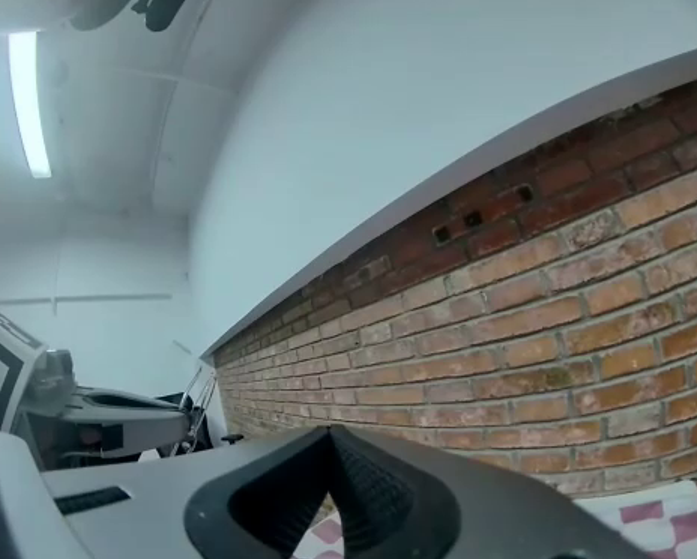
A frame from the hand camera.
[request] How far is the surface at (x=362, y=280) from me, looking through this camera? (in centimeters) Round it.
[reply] In this image, the depth of the surface at (x=362, y=280) is roughly 67 cm.
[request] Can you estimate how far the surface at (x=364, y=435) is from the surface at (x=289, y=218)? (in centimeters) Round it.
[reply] distance from the surface at (x=289, y=218) to the surface at (x=364, y=435) is roughly 72 cm
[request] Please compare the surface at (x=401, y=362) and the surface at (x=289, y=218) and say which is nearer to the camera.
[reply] Of the surface at (x=401, y=362) and the surface at (x=289, y=218), the camera is closer to the surface at (x=401, y=362).
